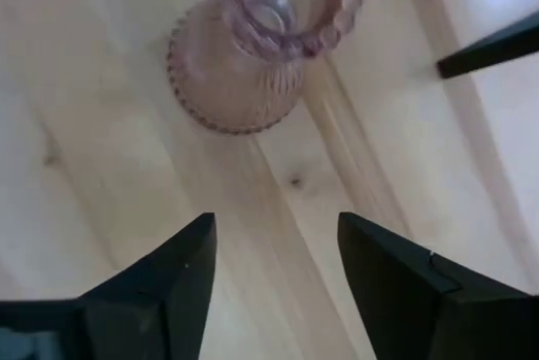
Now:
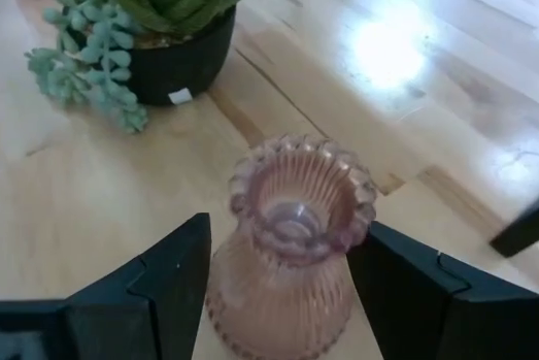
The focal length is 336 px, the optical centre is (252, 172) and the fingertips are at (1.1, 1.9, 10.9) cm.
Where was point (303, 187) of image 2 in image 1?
out of view
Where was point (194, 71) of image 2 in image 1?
out of view
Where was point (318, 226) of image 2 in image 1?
[295, 22]
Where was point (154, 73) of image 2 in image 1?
out of view
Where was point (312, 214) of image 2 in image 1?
[293, 8]
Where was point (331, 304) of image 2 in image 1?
[284, 94]
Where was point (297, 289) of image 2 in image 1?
[259, 76]
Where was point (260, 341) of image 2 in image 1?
[214, 111]
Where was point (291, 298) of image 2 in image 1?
[252, 83]
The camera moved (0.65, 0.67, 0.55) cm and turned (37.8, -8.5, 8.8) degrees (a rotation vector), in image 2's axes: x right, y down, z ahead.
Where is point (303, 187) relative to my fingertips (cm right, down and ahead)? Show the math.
Same point in image 1: out of view, so can't triangulate
Depth by eye: about 9.9 cm
Right of the camera = (x - centre x) * depth / focal length = (303 - 252) * 9.9 / 336 = 1.5 cm
Down from the camera = (y - centre y) * depth / focal length = (187 - 172) * 9.9 / 336 = 0.4 cm
From the fingertips = (right, down, depth) - fingertips = (1.5, 0.4, 9.9) - (1.1, 1.9, 10.9) = (0.4, -1.5, -1.0) cm
Between the fingers? maybe
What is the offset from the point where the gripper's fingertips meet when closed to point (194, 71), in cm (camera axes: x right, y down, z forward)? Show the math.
Same point in image 1: out of view, so can't triangulate
Depth by eye: about 19.9 cm
Right of the camera = (x - centre x) * depth / focal length = (194 - 252) * 19.9 / 336 = -3.4 cm
Down from the camera = (y - centre y) * depth / focal length = (71 - 172) * 19.9 / 336 = -6.0 cm
From the fingertips = (right, down, depth) - fingertips = (-3.4, -6.0, 19.9) - (1.1, 1.9, 10.9) = (-4.5, -7.9, 9.0) cm
Between the fingers? no
